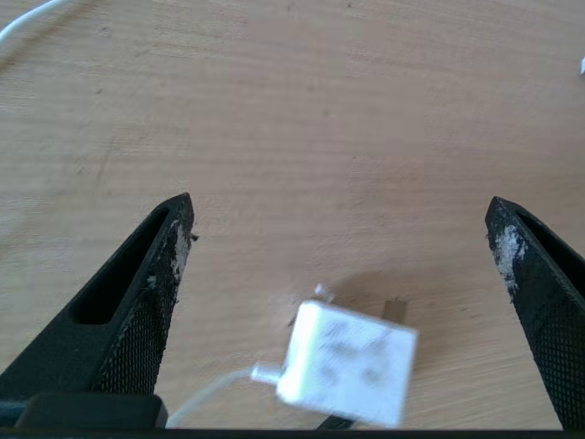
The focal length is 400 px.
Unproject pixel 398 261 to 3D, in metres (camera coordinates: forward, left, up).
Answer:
(0.232, -0.063, -0.025)

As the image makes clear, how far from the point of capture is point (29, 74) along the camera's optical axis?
186mm

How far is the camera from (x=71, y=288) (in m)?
0.182

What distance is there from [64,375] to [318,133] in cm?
18.7

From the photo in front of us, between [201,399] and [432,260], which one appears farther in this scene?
[432,260]

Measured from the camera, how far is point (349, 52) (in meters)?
0.239

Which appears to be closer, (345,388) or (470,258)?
(345,388)

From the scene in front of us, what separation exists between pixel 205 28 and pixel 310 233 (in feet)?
0.408

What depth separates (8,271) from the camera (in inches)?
6.97

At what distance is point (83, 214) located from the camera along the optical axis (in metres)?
0.187

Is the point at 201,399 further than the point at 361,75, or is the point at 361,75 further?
the point at 361,75

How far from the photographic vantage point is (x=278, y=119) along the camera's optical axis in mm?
221

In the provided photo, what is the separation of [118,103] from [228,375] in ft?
0.474

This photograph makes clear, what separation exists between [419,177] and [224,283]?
134 mm

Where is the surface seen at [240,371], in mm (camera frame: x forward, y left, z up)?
(199, 26, -76)

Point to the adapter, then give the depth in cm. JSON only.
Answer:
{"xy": [348, 364], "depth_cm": 17.6}

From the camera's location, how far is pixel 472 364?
238 mm

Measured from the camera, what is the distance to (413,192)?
0.241 m
